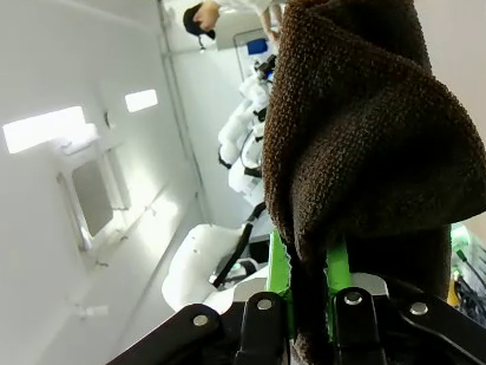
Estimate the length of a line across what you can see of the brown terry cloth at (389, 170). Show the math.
Physical size ≈ 7.0 cm
Edges: (266, 196), (485, 151)
Size in the image = sqrt((485 - 266)^2 + (196 - 151)^2) = 224 px
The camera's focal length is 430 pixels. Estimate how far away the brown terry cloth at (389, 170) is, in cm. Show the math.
Depth = focal length * physical size / size in the image = 430 * 7.0 / 224 = 13.4 cm
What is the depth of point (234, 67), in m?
5.783
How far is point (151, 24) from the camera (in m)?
5.303
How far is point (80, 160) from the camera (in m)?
2.824
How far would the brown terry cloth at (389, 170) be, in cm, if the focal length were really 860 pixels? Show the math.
Depth = focal length * physical size / size in the image = 860 * 7.0 / 224 = 26.9 cm
